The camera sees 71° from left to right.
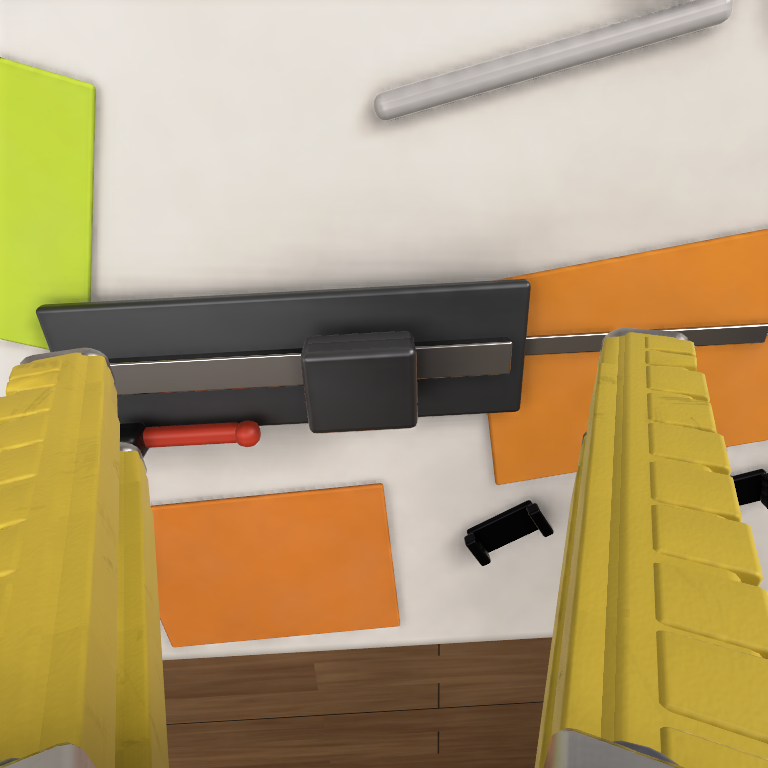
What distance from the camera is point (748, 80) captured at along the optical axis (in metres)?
0.250

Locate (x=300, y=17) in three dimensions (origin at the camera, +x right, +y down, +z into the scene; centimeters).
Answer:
(-3.6, -16.0, 23.3)

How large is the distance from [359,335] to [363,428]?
0.047m

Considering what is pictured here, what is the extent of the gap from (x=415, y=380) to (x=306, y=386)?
0.053 m

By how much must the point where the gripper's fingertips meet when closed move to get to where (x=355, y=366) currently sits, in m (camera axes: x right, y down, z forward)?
(-0.007, -0.015, 0.109)

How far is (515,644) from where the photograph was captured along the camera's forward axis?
1568 mm

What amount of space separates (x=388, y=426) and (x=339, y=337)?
0.168 ft

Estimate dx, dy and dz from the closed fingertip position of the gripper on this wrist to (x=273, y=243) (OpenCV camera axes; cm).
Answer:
(-5.0, -7.9, 13.2)

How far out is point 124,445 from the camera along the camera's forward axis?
0.488ft

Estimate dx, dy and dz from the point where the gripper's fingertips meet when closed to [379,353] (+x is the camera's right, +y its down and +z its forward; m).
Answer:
(0.005, -0.021, 0.107)

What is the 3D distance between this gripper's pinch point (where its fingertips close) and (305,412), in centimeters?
16.9

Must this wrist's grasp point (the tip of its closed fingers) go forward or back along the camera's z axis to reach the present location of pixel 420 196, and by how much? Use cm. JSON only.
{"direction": "forward", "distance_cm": 12.3}

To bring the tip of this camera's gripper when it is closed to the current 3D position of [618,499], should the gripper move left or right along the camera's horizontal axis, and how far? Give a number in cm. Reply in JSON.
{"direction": "right", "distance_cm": 4.3}

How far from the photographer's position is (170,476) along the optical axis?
1.135 feet

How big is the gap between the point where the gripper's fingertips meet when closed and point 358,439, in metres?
0.193

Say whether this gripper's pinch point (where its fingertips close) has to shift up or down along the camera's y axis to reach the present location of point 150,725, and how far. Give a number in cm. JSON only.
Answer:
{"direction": "down", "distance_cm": 4.9}

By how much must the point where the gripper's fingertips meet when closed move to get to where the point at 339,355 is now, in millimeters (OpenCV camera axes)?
(-14, -20, 107)

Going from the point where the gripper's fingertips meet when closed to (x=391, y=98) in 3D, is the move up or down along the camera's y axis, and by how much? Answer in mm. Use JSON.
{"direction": "up", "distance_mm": 134}

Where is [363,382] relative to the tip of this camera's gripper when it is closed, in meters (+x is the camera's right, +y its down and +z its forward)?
(-0.003, -0.007, 0.113)

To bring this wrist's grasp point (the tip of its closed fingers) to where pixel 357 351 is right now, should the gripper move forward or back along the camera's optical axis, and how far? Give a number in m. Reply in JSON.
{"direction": "forward", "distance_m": 0.108}
